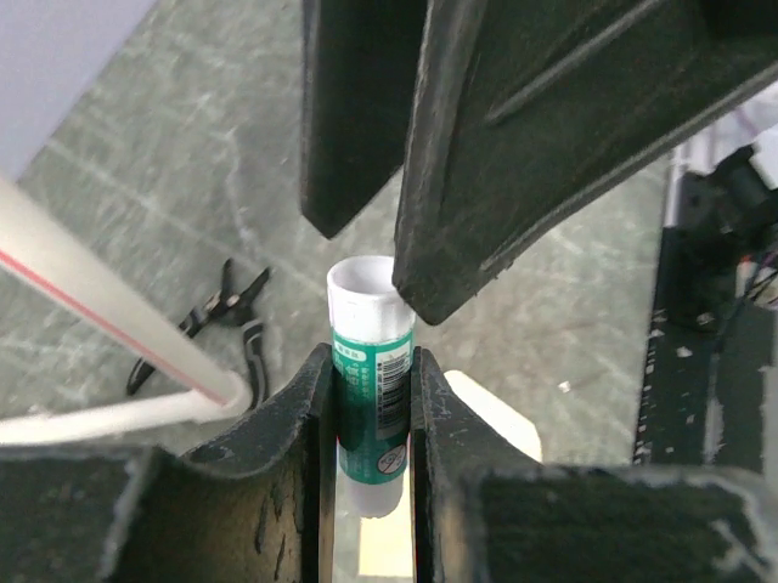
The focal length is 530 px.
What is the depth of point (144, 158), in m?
0.602
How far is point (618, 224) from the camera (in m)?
0.590
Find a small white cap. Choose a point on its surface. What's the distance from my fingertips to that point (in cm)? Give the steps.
Where the fingertips would meet: pixel (380, 356), depth ≈ 14.9 cm
Small white cap: pixel (370, 312), depth ≈ 10.9 cm
Forward = object depth − fingertip depth = 10.9 − 14.9 = -4.0 cm
Right of the fingertips ≈ -0.1 cm
Down from the fingertips ≈ -1.4 cm
Total distance = √(forward² + right² + down²) = √((-4.0)² + (-0.1)² + (-1.4)²) = 4.2 cm
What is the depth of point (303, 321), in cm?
52.7
